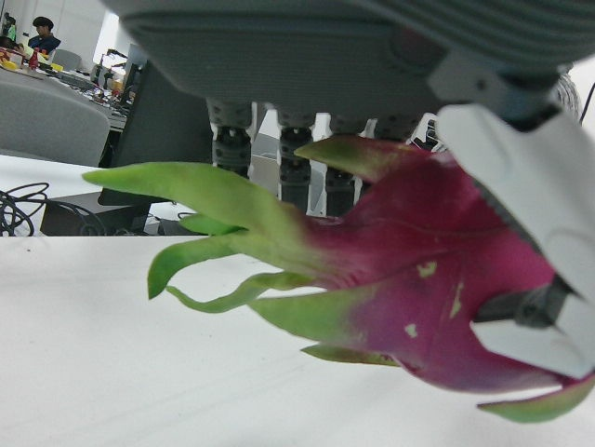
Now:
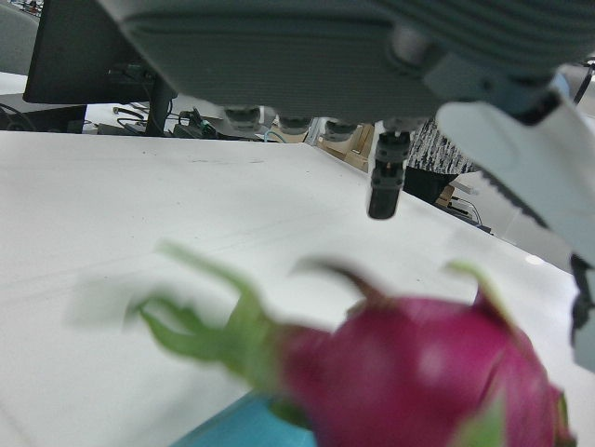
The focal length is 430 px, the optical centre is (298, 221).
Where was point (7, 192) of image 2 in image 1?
[84, 309]
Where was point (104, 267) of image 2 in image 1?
[177, 402]
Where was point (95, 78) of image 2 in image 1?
hidden
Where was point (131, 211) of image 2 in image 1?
[199, 328]
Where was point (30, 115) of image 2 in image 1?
[101, 215]
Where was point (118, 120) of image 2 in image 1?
[179, 214]
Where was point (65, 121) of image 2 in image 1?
[131, 218]
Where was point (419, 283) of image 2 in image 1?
hidden
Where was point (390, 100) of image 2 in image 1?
on the gripper
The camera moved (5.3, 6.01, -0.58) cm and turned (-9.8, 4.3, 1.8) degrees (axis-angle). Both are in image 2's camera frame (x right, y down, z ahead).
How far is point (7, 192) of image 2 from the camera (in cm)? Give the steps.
In image 1: (84, 309)
Lens distortion: small
With the camera's turn undone = (84, 309) rotated by (9.8, -4.3, -1.8) degrees = (49, 244)
Shift in y = 244 − 192 = 52 px
Pixels from centre = 244 − 221 = 23 px
Depth = (focal length × move down − pixels from centre × move ahead) ÷ shift = (430 × 6.01 − 23 × (-0.58)) ÷ 52 = (2584.3 − (-13.34)) ÷ 52 = 2597.64 ÷ 52 = 50.0 cm
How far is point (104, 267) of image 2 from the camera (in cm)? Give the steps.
In image 1: (177, 402)
Lens distortion: small
With the camera's turn undone = (177, 402) rotated by (9.8, -4.3, -1.8) degrees = (154, 328)
Shift in y = 328 − 267 = 61 px
Pixels from centre = 328 − 221 = 107 px
Depth = (focal length × move down − pixels from centre × move ahead) ÷ shift = (430 × 6.01 − 107 × (-0.58)) ÷ 61 = (2584.3 − (-62.06)) ÷ 61 = 2646.36 ÷ 61 = 43.4 cm
